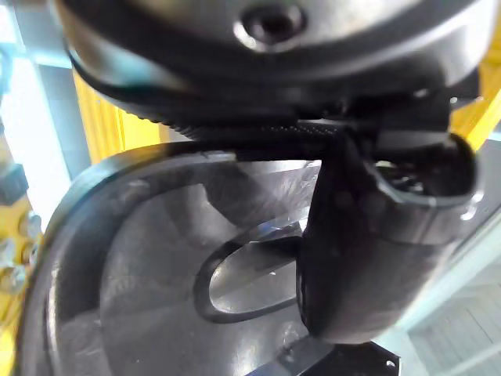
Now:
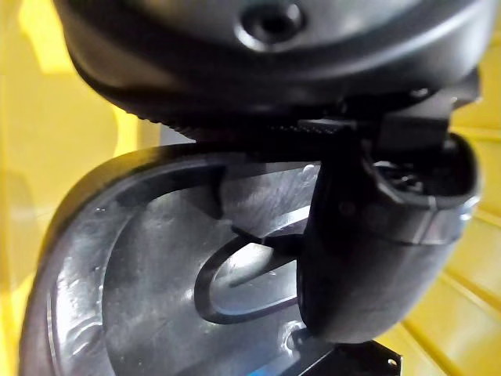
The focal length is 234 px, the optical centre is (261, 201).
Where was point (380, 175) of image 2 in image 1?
on the gripper
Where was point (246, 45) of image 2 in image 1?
moved
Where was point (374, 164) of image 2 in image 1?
on the gripper
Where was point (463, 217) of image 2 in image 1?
on the gripper
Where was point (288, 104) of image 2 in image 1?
on the gripper
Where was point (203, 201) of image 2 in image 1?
moved
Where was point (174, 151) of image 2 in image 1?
on the gripper
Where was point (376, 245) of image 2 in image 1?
on the gripper
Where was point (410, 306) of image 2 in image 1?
on the gripper
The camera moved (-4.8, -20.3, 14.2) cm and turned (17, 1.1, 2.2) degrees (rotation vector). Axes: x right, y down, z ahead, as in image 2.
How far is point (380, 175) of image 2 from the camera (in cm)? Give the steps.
Same point in image 1: it moves with the camera, so can't triangulate
Depth by eye: about 5.1 cm
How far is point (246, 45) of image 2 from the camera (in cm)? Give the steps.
Same point in image 1: it moved, so can't triangulate
Depth by eye: about 4.4 cm
